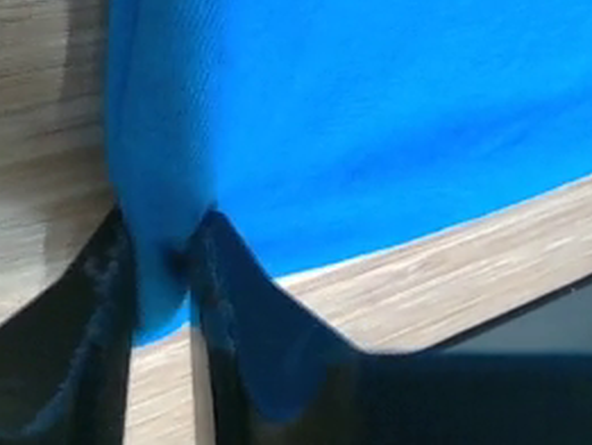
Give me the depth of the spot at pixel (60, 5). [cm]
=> 10.6
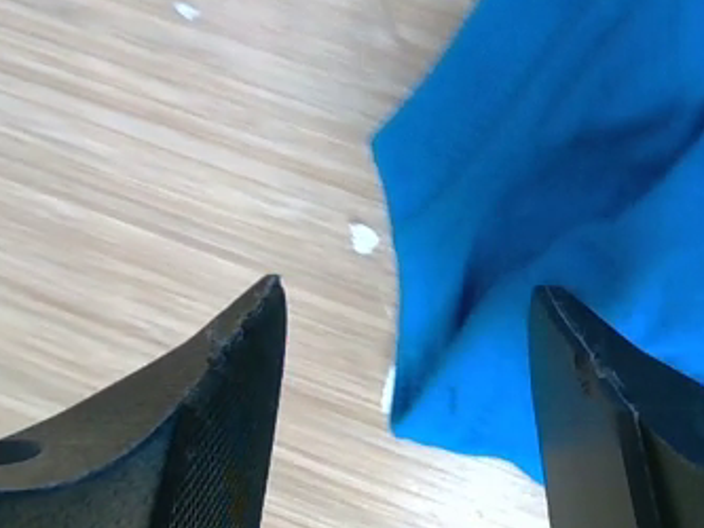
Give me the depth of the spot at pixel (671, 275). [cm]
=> 15.6
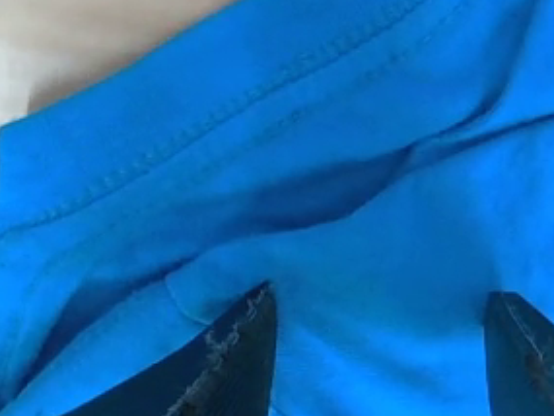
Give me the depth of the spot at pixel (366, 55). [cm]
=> 13.6
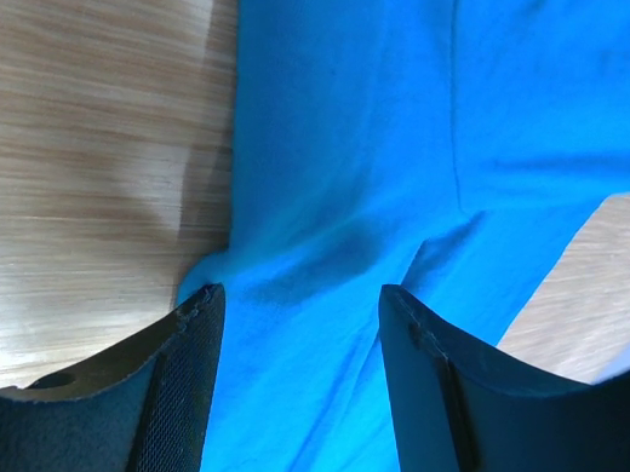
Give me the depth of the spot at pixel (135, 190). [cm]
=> 11.5
